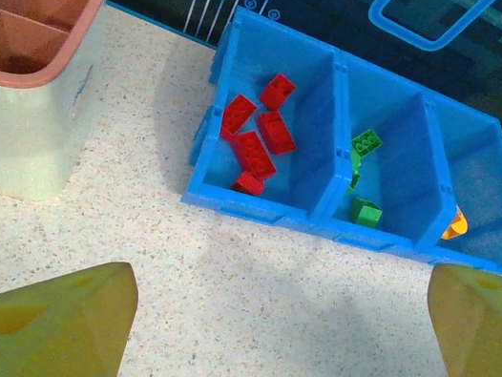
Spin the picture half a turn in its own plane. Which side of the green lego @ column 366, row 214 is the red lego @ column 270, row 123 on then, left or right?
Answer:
right
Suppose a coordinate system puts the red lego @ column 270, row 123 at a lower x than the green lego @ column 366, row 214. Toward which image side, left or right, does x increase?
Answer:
right
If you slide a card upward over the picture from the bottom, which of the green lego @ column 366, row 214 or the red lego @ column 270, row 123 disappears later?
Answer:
the red lego
